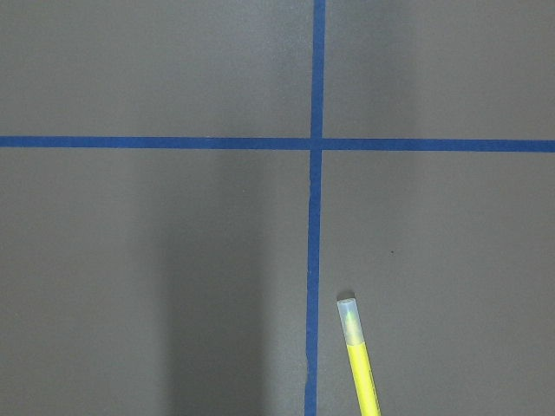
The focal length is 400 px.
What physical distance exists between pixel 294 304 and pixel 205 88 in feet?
0.669

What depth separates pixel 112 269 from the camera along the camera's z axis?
0.356 metres

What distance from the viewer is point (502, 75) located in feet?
1.098

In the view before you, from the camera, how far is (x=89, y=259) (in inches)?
14.07

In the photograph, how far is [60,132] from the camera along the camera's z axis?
0.360 metres

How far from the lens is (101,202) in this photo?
35.7 cm

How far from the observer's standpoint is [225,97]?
1.148 ft

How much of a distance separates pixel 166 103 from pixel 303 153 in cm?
12.9

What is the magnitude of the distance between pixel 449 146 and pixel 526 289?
0.445 ft

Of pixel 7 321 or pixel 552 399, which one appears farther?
pixel 7 321

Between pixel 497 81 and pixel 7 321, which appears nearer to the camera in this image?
pixel 497 81

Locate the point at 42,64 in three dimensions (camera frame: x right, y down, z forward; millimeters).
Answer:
(-214, -129, 361)

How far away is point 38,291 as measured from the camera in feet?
1.182

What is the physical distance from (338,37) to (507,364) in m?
0.311

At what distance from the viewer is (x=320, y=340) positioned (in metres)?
0.344

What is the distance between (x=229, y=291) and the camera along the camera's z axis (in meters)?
0.349

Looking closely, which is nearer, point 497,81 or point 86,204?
point 497,81

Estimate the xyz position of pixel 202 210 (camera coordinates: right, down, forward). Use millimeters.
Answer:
(-66, 3, 351)

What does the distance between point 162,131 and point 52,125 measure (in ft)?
0.334

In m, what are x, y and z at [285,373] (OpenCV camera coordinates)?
(0.007, 0.144, 0.345)

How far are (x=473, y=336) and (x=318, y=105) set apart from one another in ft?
0.772
